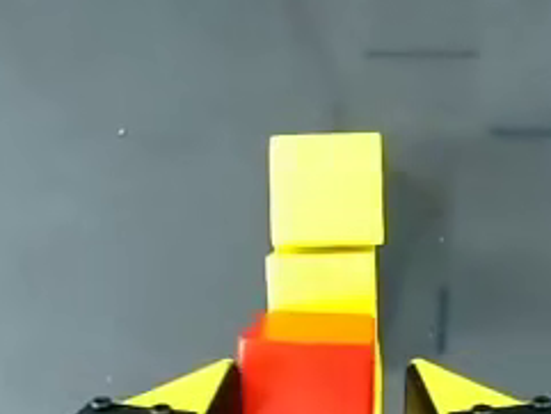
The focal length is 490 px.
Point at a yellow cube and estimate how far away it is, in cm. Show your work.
Pixel: (321, 174)
Edge pixels: (270, 190), (380, 190)
Size in pixels = 380 − 270 = 110 px
Actual size ≈ 2.9 cm
Depth = focal length × actual size / size in pixels = 490 × 2.9 / 110 = 12.9 cm
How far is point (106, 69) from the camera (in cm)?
22.7
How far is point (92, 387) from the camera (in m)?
0.224
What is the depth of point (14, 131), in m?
0.231
